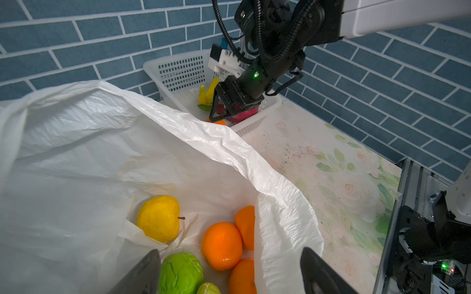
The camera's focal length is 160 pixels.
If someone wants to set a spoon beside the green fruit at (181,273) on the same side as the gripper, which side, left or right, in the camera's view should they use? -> Right
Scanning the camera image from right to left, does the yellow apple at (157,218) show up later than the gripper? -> Yes
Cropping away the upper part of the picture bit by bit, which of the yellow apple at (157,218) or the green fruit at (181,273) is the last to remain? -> The green fruit
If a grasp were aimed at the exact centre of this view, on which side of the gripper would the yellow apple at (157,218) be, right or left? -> Left
